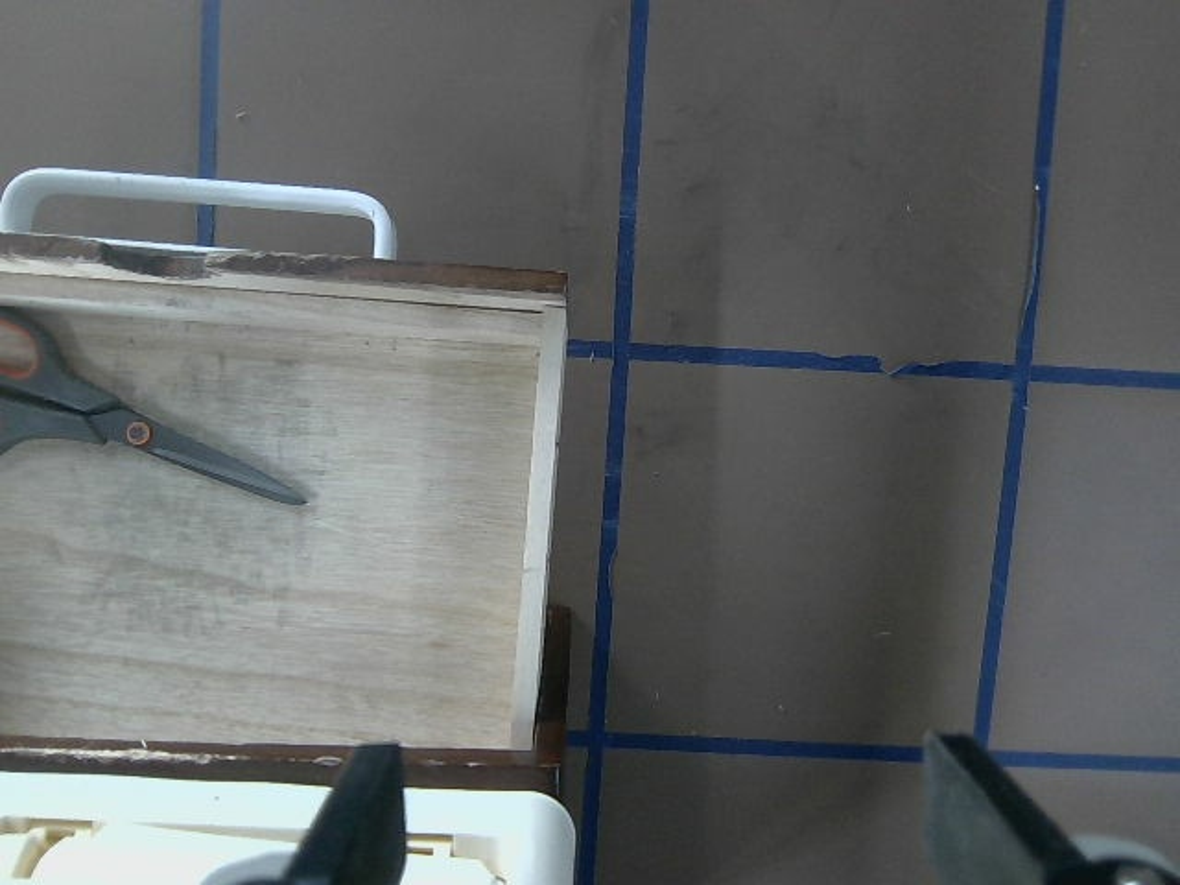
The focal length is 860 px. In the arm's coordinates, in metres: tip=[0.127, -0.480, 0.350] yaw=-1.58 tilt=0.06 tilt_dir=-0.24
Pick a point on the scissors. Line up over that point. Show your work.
Scissors: pixel (47, 404)
Going straight down, the gripper lands at: (611, 517)
Gap right in the image ≈ -0.257 m
Gap up in the image ≈ 0.073 m
Image right, in the arm's axes = (cos(yaw), sin(yaw)) = (cos(-1.58), sin(-1.58)) = (-0.009, -1.000)
Image up, in the arm's axes = (-sin(yaw), cos(yaw)) = (1.000, -0.009)
Move = gap right × image right + gap up × image up = -0.257 × (-0.009, -1.000) + 0.073 × (1.000, -0.009) = (0.075, 0.256) m
Target = tip + move = (0.127, -0.480) + (0.075, 0.256) = (0.202, -0.224) m
Length of the move = √(0.075² + 0.256²) = 0.267 m
Lined up to begin with (within 0.02 m)? 0.267 ≥ 0.02, so no
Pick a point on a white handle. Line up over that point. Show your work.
White handle: pixel (30, 185)
Going straight down, the gripper lands at: (611, 517)
Gap right in the image ≈ -0.244 m
Gap up in the image ≈ 0.164 m
Image right, in the arm's axes = (cos(yaw), sin(yaw)) = (cos(-1.58), sin(-1.58)) = (-0.009, -1.000)
Image up, in the arm's axes = (-sin(yaw), cos(yaw)) = (1.000, -0.009)
Move = gap right × image right + gap up × image up = -0.244 × (-0.009, -1.000) + 0.164 × (1.000, -0.009) = (0.166, 0.243) m
Target = tip + move = (0.127, -0.480) + (0.166, 0.243) = (0.293, -0.237) m
Length of the move = √(0.166² + 0.243²) = 0.294 m
Lined up to begin with (within 0.02 m)? 0.294 ≥ 0.02, so no
